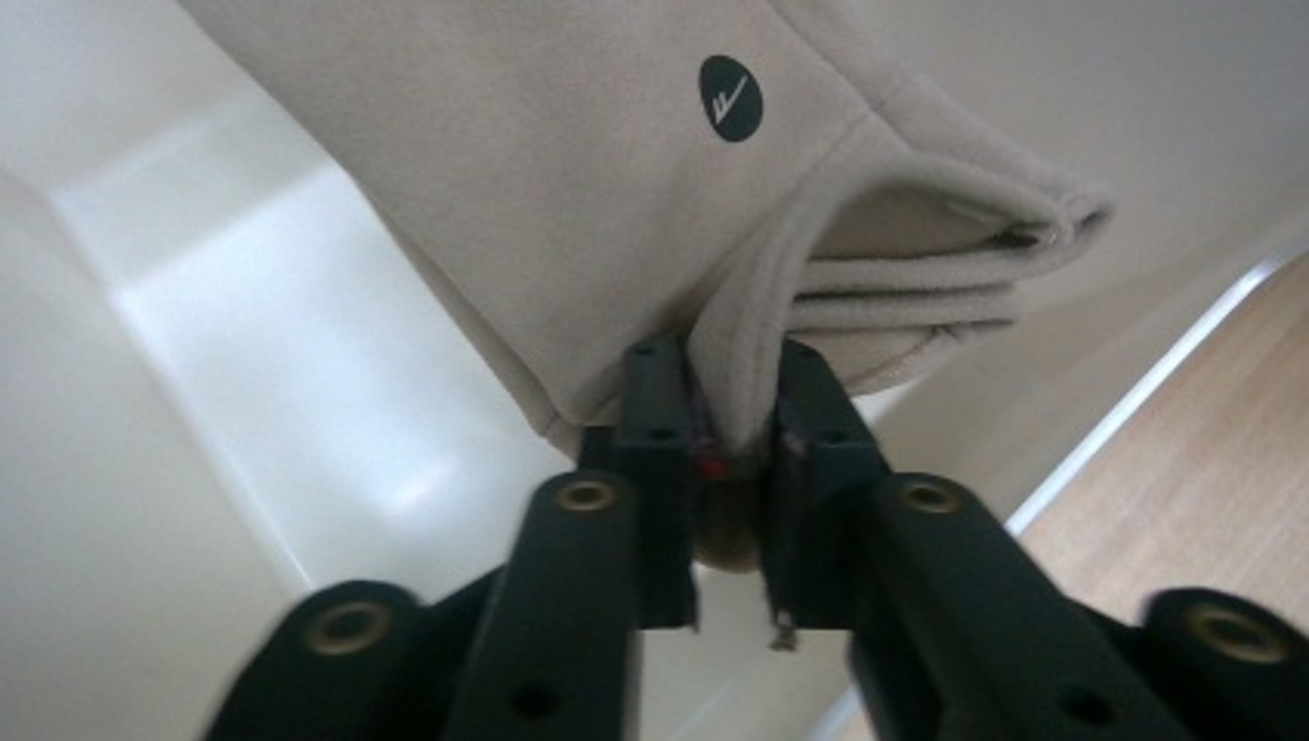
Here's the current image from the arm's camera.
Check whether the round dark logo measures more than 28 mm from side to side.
no

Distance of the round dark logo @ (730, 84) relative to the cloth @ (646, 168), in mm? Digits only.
24

